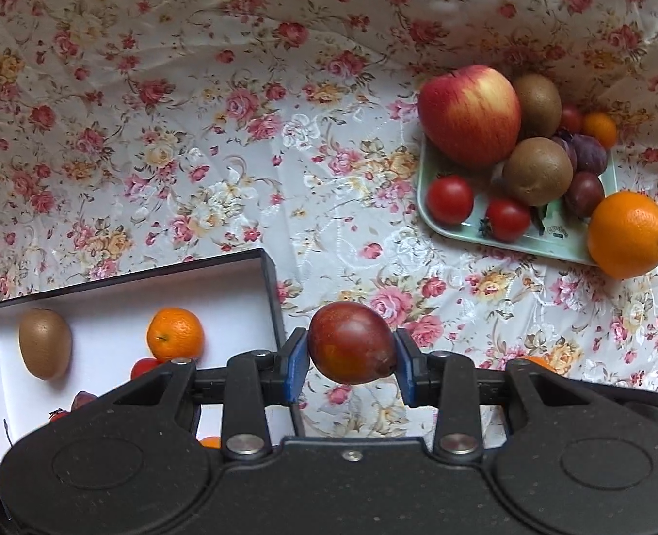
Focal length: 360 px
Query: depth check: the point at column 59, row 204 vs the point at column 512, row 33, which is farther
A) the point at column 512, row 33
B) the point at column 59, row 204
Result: B
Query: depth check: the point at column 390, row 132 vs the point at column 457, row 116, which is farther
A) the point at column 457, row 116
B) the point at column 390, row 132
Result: B
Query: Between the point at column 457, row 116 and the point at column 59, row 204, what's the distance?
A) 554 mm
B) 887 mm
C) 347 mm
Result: C
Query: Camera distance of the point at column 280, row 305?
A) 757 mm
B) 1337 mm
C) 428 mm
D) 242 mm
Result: D
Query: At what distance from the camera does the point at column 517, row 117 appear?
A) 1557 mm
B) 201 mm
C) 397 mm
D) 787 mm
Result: B
